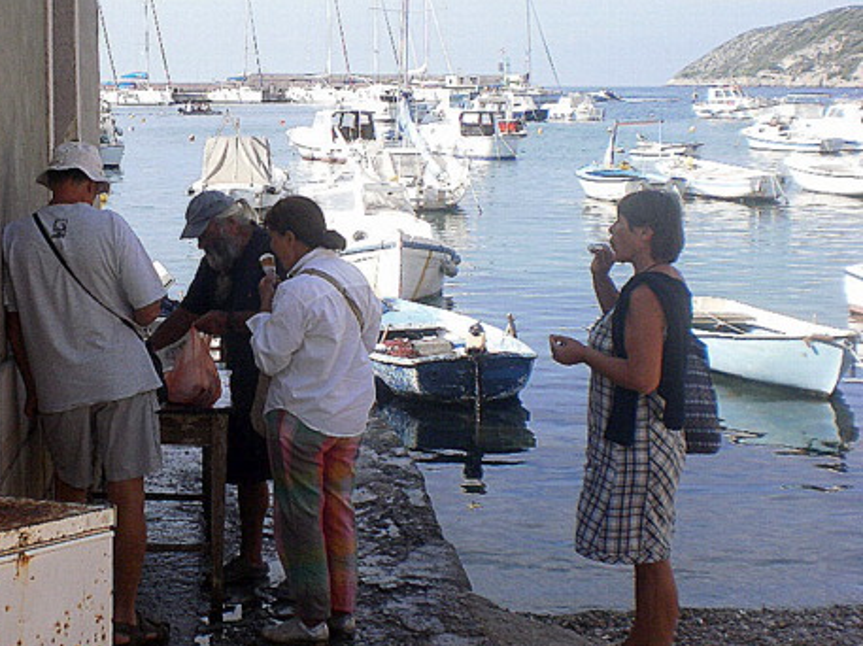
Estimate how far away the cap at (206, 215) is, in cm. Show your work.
Opposite edges: (181, 237), (234, 197)
Actual size ≈ 26.0 cm
Size in the image = sqrt((234 - 181)^2 + (237 - 197)^2) = 66 px
Focal length ≈ 1660 px
Distance from the camera = focal length * actual size / size in the image = 1660 * 26.0 / 66 = 653.9 cm
